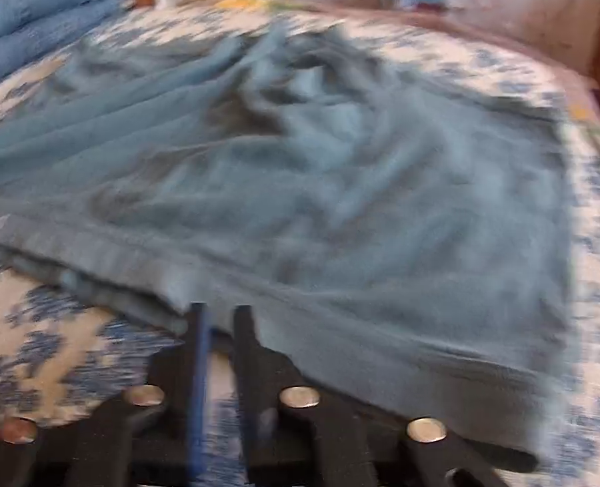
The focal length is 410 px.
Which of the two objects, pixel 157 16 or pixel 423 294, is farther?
pixel 157 16

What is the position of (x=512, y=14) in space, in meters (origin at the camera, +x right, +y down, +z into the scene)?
(1.127, -1.073, 1.621)

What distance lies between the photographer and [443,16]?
5.311 ft

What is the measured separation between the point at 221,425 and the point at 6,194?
18.8 centimetres

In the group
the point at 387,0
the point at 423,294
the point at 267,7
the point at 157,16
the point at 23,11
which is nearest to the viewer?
the point at 423,294

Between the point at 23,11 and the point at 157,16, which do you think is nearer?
the point at 23,11

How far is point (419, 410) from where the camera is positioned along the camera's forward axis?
13.8 centimetres

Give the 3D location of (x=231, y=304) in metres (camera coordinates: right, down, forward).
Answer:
(-0.027, 0.025, 0.163)

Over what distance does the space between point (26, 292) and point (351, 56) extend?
299 mm

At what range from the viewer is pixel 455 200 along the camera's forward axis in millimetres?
213

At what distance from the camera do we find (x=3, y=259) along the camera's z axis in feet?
0.555

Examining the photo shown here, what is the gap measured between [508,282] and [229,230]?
0.138 m

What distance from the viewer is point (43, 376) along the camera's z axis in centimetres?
13.6

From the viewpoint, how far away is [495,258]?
18.8 centimetres

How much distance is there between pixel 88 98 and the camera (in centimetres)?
26.7

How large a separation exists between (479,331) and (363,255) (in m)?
0.064

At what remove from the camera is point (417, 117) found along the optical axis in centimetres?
26.6

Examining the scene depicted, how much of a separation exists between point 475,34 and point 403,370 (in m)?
1.377

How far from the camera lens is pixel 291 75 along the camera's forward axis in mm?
285

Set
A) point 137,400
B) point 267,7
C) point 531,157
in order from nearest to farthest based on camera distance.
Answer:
point 137,400
point 531,157
point 267,7

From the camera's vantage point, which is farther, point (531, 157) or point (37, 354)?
point (531, 157)

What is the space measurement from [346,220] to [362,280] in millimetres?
35

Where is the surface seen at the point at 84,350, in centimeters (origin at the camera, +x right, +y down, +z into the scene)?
(-8.5, 4.6, 14.6)
